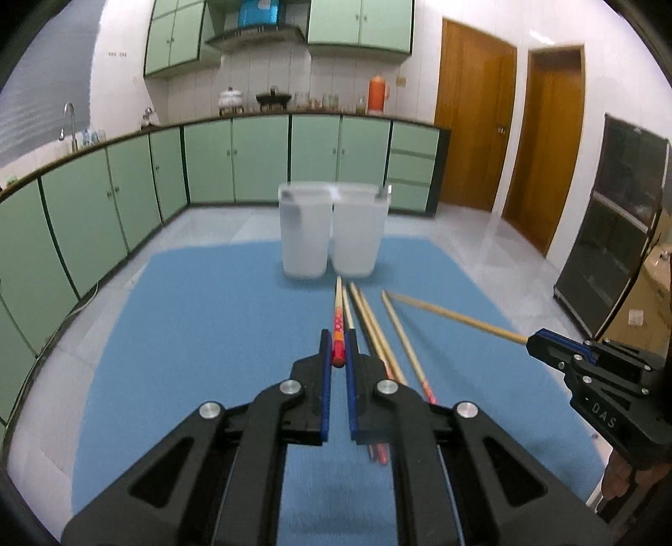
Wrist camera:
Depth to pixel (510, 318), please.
It's roughly 1.069 metres from the lens.

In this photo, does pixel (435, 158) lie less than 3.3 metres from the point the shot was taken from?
Yep.

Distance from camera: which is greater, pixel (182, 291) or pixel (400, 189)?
Pixel (400, 189) is further.

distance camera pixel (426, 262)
I'd estimate 0.435 metres.

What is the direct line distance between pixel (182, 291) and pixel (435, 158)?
roughly 1.925 metres

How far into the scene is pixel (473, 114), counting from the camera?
1.914 metres.

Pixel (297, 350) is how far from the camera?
Estimated at 0.264 metres.

